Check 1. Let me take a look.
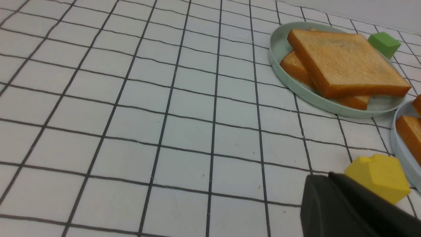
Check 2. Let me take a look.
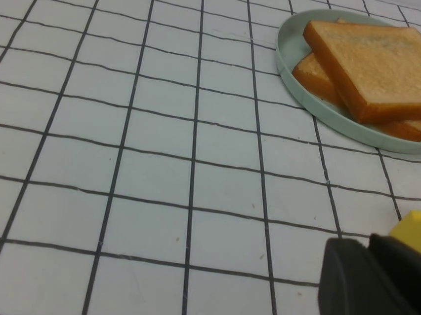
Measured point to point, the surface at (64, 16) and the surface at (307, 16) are 22.1cm apart.
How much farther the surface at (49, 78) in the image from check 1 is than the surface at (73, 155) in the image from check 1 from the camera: 4.9cm.
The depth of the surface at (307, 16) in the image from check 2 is 42.7cm.
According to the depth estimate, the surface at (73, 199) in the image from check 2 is 24.5cm from the camera.
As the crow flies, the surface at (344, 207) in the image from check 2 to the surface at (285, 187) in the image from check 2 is 4.0cm.
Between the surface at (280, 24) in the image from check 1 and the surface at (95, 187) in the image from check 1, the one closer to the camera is the surface at (95, 187) in the image from check 1.
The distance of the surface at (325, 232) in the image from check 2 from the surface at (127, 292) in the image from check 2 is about 12.7cm.
